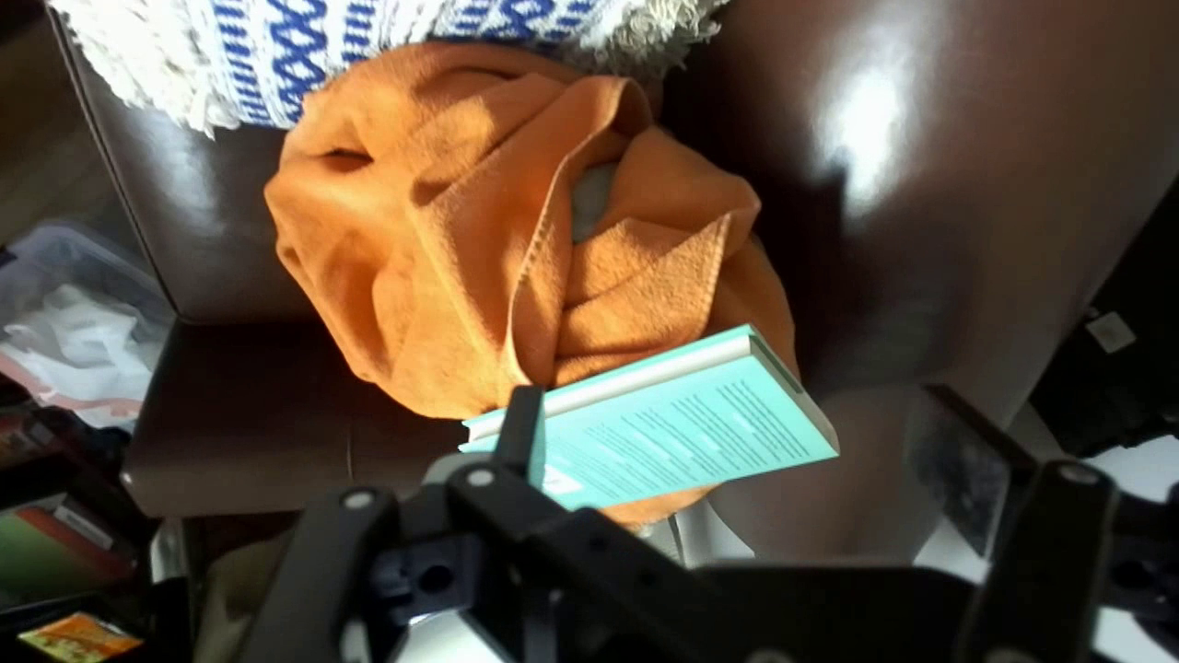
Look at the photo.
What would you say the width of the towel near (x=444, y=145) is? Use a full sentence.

The towel near (x=444, y=145) is approximately 26.4 cm in width.

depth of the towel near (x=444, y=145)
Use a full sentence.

The distance from the camera to the towel near (x=444, y=145) comes out to 49.4 cm.

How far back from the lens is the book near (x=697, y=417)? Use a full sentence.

The camera sees the book near (x=697, y=417) at a depth of 45.4 cm.

